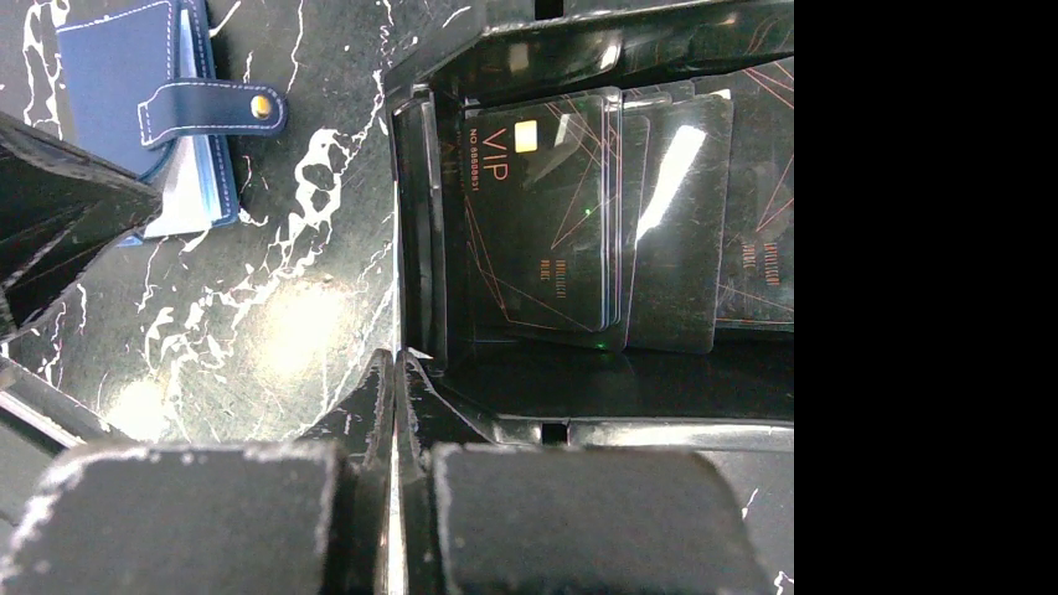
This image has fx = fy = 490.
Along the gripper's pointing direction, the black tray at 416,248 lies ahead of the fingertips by 37 mm.
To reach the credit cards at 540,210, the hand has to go right.
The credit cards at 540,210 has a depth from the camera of 186 mm.
